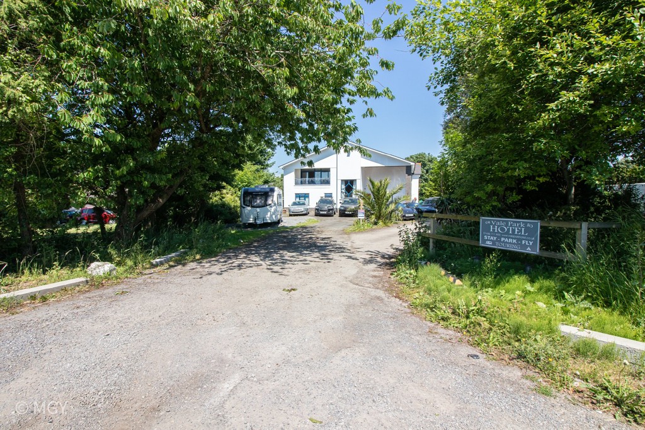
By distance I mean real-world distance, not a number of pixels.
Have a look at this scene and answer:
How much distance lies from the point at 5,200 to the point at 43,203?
1.91 feet

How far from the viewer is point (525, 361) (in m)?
3.25

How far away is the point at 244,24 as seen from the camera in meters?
6.73

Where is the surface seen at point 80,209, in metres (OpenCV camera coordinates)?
(-5.65, -0.14, 7.14)

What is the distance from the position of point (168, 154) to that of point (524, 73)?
27.2ft

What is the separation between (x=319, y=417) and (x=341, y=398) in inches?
11.9

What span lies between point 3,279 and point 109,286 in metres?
1.75

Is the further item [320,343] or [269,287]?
[269,287]

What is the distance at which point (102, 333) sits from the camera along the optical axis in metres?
3.87

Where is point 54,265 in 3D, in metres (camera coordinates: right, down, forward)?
(-5.68, 1.08, 6.50)

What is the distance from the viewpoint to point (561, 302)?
4.13 meters

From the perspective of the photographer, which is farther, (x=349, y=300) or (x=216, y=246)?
(x=216, y=246)

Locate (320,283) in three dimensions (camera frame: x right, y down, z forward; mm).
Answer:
(-32, 1390, 6234)

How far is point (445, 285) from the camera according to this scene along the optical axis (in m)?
5.23

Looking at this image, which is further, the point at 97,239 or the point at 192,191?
the point at 192,191

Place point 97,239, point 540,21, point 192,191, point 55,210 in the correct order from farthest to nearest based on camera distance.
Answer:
point 192,191 → point 97,239 → point 55,210 → point 540,21

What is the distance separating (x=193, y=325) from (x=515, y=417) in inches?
146

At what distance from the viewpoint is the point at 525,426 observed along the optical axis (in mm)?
2338

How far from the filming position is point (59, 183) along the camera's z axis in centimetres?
654

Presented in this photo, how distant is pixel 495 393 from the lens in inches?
108

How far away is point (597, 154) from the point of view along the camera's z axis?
4.46 metres

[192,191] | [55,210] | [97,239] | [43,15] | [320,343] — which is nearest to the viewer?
[320,343]

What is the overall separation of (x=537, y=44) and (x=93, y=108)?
292 inches
